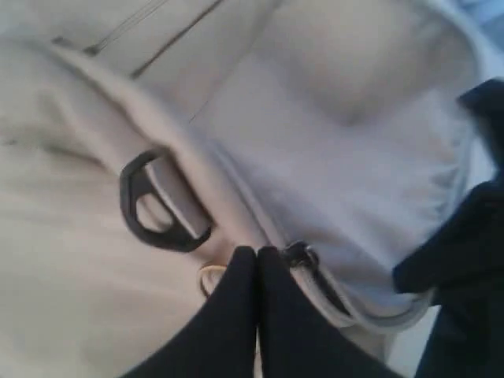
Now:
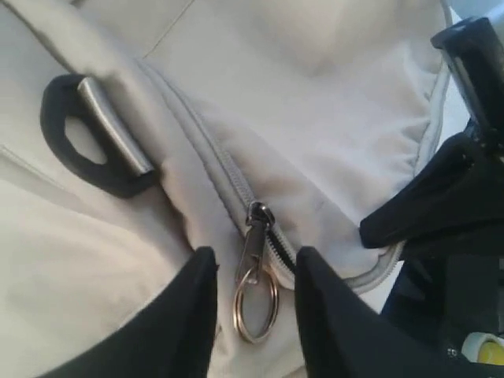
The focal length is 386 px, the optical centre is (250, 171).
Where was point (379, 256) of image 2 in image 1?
[413, 300]
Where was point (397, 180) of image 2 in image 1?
[426, 227]
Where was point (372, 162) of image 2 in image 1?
[402, 209]
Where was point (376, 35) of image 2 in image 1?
[405, 87]
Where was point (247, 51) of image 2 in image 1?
[285, 104]
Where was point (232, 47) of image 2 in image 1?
[271, 101]
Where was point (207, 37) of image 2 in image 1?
[249, 93]
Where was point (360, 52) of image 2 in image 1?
[390, 102]
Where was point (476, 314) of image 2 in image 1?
out of view
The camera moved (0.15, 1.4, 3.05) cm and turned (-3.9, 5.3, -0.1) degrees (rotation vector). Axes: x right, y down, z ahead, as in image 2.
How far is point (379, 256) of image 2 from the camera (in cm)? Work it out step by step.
Match in image 1: (413, 300)
Lens distortion: small
Without the rotation = (413, 300) rotated by (3.9, -5.3, 0.1) degrees = (369, 268)
Disparity in y = 268 - 256 = 12 px
Pixels from centre = 268 - 171 = 97 px
Depth = (focal length × move down - pixels from centre × move ahead) / disparity = (386 × 1.4 - 97 × 3.05) / 12 = (540.4 - 295.85) / 12 = 244.55 / 12 = 20.4 cm
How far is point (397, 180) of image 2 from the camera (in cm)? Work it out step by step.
Match in image 1: (426, 227)
Lens distortion: small
Without the rotation = (426, 227) rotated by (3.9, -5.3, 0.1) degrees = (383, 199)
Disparity in y = 199 - 180 = 19 px
Pixels from centre = 199 - 171 = 28 px
Depth = (focal length × move down - pixels from centre × move ahead) / disparity = (386 × 1.4 - 28 × 3.05) / 19 = (540.4 - 85.4) / 19 = 455 / 19 = 23.9 cm
